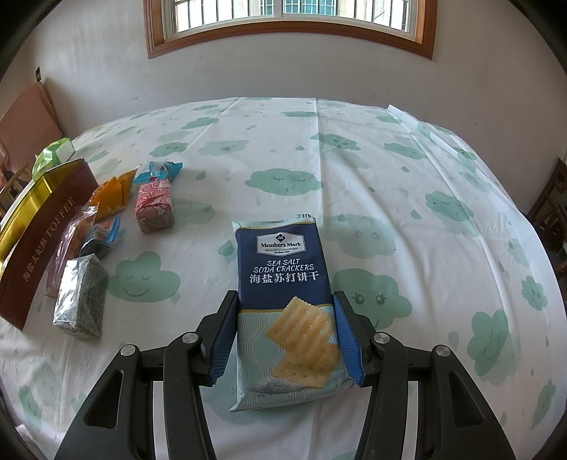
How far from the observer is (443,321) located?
0.368 feet

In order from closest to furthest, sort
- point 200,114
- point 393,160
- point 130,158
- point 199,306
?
1. point 199,306
2. point 393,160
3. point 130,158
4. point 200,114

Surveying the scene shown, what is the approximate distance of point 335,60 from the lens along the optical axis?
0.756 m

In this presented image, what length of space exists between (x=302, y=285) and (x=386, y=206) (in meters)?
0.121

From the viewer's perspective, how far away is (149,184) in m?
0.168

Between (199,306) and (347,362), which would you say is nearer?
(347,362)

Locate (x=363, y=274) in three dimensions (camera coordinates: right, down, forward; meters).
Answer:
(0.053, 0.023, 0.139)

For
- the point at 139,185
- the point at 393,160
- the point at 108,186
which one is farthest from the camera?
the point at 393,160

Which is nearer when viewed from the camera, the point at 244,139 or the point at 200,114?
the point at 244,139

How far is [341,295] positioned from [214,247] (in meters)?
0.095

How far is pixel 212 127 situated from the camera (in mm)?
308

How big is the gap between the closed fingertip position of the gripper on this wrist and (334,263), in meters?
0.042

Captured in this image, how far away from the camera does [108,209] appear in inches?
6.67

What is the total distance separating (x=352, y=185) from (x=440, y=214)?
0.099m

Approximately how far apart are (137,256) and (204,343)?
11.8 centimetres

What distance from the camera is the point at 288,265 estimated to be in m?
0.123

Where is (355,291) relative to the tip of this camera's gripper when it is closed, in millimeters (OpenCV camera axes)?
(44, -3, 2)

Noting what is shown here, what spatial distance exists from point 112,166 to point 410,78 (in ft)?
4.009

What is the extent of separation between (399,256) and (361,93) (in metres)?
1.064

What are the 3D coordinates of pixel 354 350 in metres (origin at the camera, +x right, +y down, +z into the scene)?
(0.027, 0.043, 0.074)

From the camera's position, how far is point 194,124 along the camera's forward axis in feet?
1.074

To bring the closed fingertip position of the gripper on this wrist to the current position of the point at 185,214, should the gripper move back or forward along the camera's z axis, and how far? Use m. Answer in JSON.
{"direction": "forward", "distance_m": 0.046}

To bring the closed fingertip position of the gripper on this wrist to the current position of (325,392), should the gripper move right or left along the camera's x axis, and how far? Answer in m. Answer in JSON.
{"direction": "right", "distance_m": 0.018}

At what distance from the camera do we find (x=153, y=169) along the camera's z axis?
18.3 centimetres

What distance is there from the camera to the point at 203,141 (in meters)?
0.273

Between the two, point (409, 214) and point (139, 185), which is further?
point (139, 185)

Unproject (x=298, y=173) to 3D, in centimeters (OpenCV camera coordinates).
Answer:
(1.4, -6.7, 21.3)
